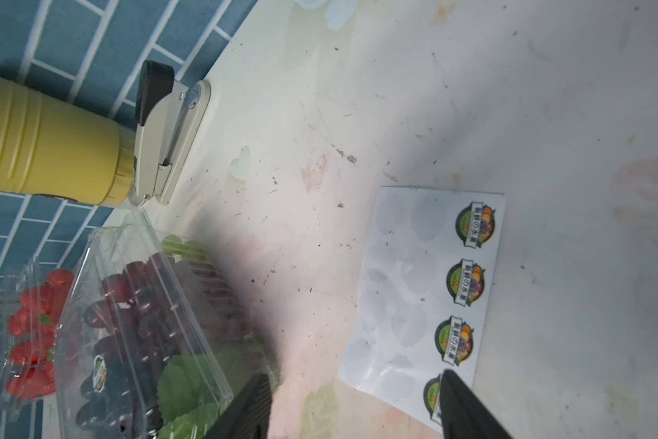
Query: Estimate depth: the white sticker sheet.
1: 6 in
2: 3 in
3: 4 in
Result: 1
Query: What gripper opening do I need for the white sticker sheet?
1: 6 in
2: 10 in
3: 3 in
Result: 3
